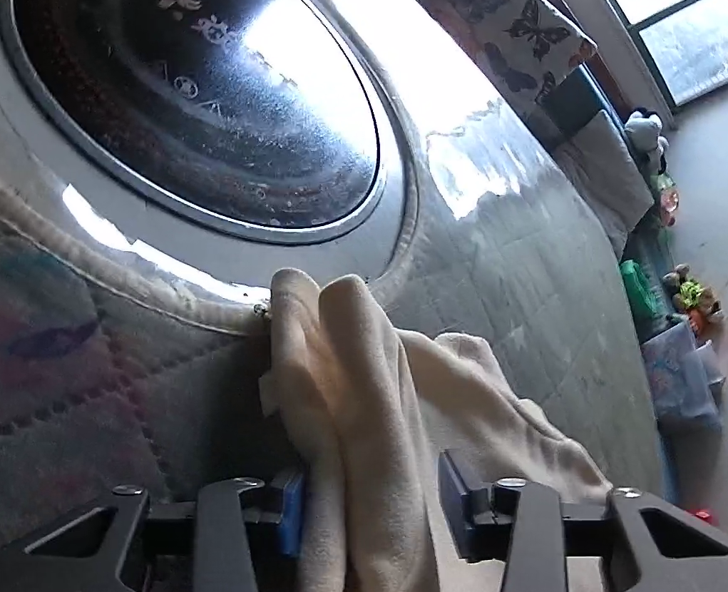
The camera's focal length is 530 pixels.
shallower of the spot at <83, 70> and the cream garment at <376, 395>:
the cream garment at <376, 395>
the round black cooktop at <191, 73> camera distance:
216 mm
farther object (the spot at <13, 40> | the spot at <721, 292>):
the spot at <721, 292>
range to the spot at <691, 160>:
2568 mm
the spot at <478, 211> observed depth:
380 mm
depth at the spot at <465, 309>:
303 mm
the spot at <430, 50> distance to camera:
469 mm
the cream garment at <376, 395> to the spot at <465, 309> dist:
171 mm
